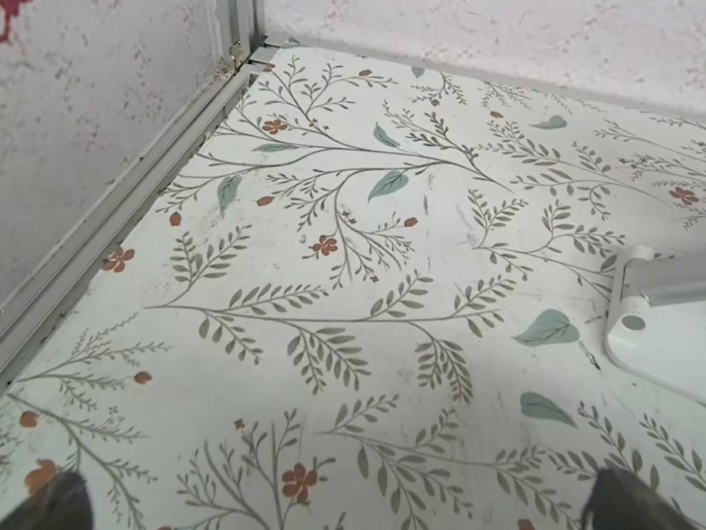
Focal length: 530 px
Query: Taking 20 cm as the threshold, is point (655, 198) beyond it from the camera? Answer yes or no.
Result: yes
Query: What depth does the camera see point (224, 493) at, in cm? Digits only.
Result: 20.9
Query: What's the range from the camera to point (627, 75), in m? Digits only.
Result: 0.410
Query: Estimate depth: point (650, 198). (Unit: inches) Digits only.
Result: 12.6
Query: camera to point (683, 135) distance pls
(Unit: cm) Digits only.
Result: 36.2
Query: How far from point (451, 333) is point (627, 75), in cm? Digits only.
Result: 28.8
